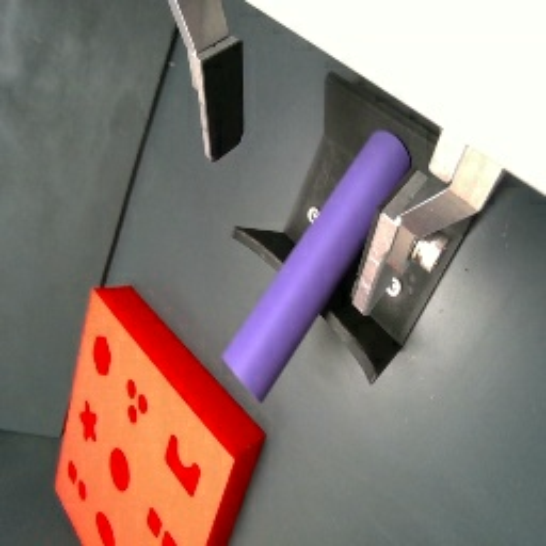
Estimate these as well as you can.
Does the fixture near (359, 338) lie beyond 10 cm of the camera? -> Yes
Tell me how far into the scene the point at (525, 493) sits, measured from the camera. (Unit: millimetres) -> 211 mm
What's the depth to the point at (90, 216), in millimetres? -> 414 mm
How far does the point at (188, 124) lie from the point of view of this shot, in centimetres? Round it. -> 36 cm
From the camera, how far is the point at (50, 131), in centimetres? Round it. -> 37 cm
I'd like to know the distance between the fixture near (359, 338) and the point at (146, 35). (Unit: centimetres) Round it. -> 33 cm
